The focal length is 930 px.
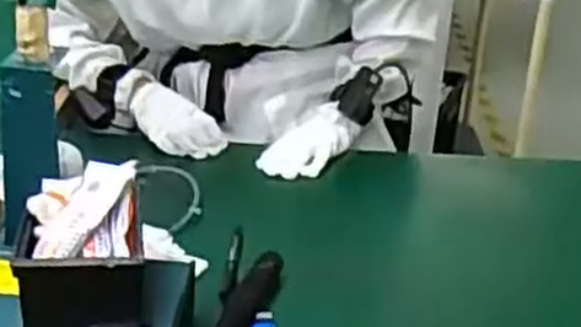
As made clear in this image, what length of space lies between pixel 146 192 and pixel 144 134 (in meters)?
0.208

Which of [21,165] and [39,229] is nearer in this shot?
[39,229]

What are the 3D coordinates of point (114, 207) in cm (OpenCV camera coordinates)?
(-15.3, 3.8, 80.3)

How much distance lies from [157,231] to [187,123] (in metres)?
0.240

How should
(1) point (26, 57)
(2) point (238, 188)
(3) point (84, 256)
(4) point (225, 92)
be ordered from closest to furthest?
1. (3) point (84, 256)
2. (1) point (26, 57)
3. (2) point (238, 188)
4. (4) point (225, 92)

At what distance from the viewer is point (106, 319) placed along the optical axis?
2.443ft

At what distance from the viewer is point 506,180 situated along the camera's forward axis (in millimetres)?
1264

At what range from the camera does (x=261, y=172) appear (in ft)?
3.765

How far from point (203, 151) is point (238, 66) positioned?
0.488 ft

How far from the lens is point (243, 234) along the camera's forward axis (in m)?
1.020

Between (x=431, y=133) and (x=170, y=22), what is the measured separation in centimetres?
97.4

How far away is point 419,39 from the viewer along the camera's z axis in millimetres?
1262

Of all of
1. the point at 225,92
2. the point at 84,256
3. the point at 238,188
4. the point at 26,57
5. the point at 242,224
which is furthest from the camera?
the point at 225,92

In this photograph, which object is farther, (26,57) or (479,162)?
(479,162)

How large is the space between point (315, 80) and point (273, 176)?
0.195 meters

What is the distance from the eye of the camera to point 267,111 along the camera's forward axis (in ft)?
4.081

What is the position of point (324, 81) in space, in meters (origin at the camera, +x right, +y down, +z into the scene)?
(0.047, -0.111, 1.278)

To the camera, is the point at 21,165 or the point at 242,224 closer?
the point at 21,165

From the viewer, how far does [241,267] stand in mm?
967

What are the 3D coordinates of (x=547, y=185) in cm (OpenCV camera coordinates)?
(33.4, 2.8, 123.8)

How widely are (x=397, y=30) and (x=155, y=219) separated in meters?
0.435

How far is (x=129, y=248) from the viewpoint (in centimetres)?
79.9

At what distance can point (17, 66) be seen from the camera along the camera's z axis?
868 mm
